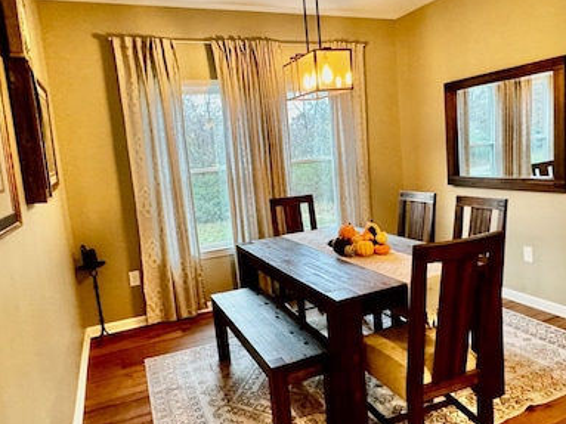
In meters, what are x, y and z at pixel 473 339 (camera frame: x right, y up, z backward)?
(0.98, -0.65, -2.19)

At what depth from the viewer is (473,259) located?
5.31 ft

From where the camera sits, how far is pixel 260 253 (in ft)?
9.08

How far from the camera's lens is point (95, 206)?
3.68 meters

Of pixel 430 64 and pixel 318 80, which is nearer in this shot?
pixel 318 80

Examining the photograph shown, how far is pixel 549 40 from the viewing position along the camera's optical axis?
9.77 feet

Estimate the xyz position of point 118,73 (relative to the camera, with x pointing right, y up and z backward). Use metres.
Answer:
(-1.26, 1.08, -3.53)

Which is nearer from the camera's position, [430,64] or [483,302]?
[483,302]

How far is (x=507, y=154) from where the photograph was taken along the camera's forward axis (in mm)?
3397

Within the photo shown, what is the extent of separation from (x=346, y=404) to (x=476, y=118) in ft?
9.02

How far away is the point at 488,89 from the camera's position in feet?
11.4

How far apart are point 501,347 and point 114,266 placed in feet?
9.72

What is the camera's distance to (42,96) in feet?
8.79

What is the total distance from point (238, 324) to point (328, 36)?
2.98 m

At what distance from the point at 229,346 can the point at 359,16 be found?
3.31 m

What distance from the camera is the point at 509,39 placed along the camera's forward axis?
326 centimetres

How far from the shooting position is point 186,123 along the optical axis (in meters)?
3.83

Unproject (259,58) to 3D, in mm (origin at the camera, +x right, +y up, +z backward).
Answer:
(-194, 1344, -3862)

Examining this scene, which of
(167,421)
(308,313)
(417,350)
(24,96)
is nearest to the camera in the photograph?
(417,350)

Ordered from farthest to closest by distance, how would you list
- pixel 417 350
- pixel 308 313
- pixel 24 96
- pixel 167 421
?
pixel 308 313
pixel 167 421
pixel 24 96
pixel 417 350

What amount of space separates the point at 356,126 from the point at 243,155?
1.19 metres

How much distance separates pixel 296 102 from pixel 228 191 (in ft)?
3.49
